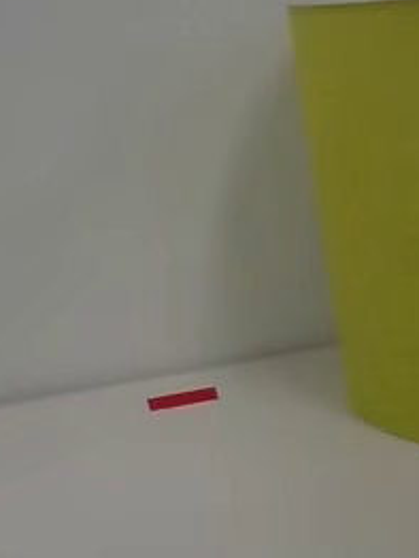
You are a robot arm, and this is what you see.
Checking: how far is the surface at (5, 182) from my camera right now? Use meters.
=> approx. 0.529 m
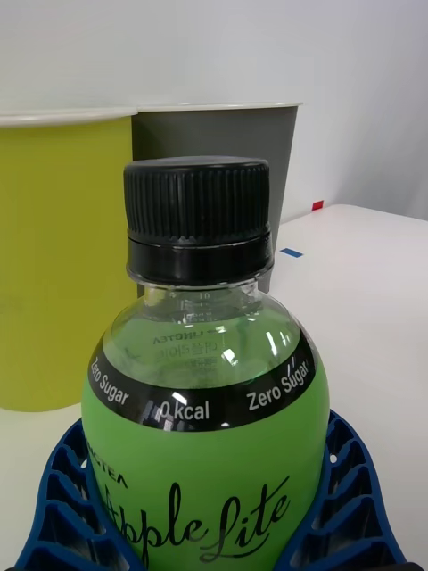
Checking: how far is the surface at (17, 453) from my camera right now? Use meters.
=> approx. 0.267 m
